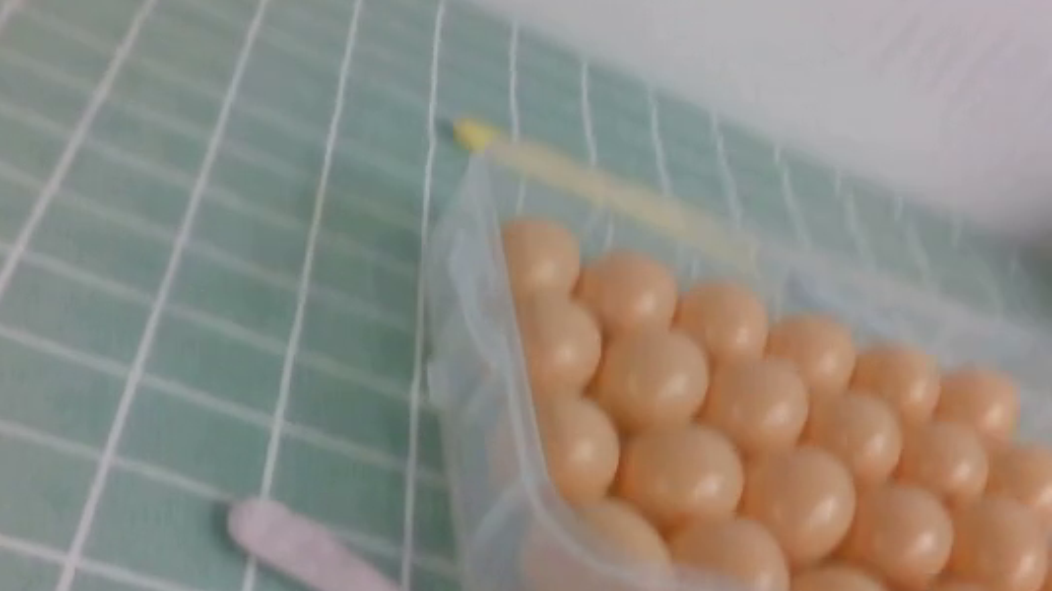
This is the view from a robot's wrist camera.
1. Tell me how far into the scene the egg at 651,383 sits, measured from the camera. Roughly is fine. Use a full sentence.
Measured from the camera, the egg at 651,383 is 17 in away.
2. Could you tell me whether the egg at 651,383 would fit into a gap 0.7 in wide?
no
